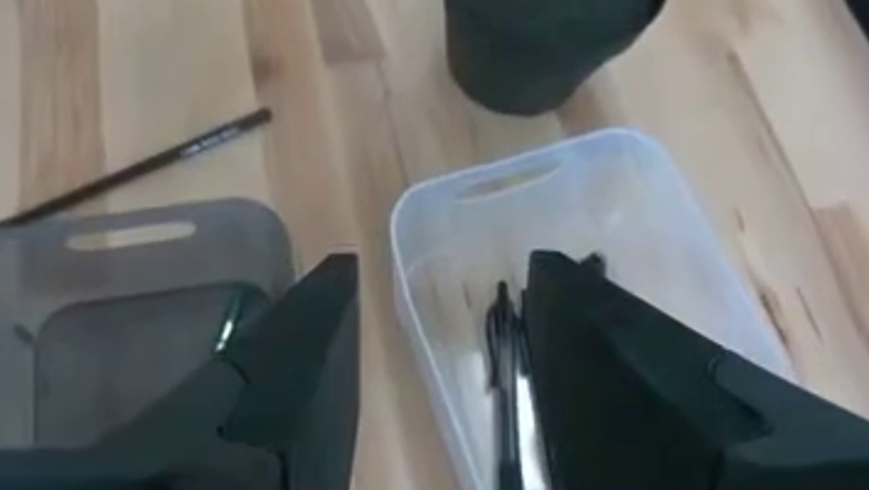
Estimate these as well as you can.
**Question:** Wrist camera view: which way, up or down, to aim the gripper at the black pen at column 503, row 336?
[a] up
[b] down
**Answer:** b

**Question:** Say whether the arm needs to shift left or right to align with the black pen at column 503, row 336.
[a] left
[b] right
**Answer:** b

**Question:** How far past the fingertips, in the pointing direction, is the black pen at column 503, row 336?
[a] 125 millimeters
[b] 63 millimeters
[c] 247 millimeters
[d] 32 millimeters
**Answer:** c

